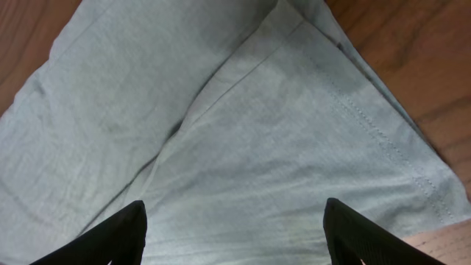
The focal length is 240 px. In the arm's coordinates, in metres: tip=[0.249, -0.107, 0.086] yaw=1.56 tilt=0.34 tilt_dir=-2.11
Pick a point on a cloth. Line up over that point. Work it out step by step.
Cloth: at (293, 137)
Going straight down, the gripper lands at: (271, 145)
Gap right in the picture ~ 0.016 m
Gap up in the picture ~ 0.009 m
Picture right, in the arm's axes = (cos(yaw), sin(yaw)) = (cos(1.56), sin(1.56)) = (0.011, 1.000)
Picture up, in the arm's axes = (-sin(yaw), cos(yaw)) = (-1.000, 0.011)
Move = gap right * picture right + gap up * picture up = 0.016 * (0.011, 1.000) + 0.009 * (-1.000, 0.011) = (-0.009, 0.016) m
Goal = tip + move = (0.249, -0.107) + (-0.009, 0.016) = (0.240, -0.091) m
Distance to move = sqrt((-0.009)**2 + 0.016**2) = 0.018 m
Lined up already (within 0.02 m)? 0.018 < 0.02, so yes
